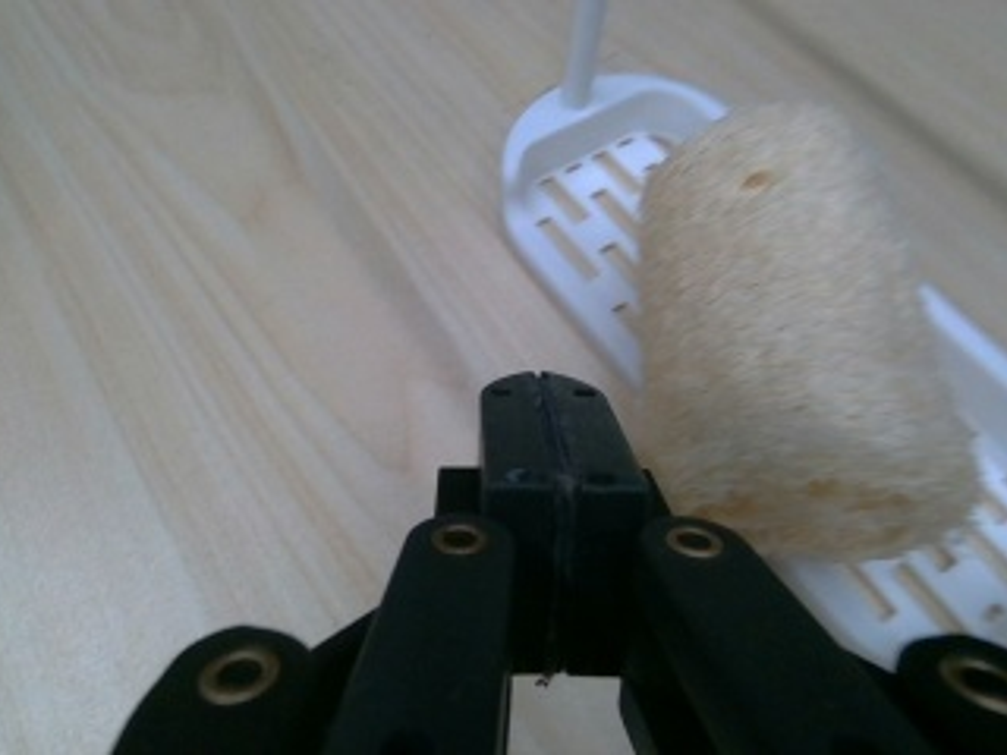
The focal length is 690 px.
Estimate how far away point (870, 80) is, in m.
0.20
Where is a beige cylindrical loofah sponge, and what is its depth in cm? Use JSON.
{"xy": [804, 432], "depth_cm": 10.6}
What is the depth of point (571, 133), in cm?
17.9
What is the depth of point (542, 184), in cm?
18.2
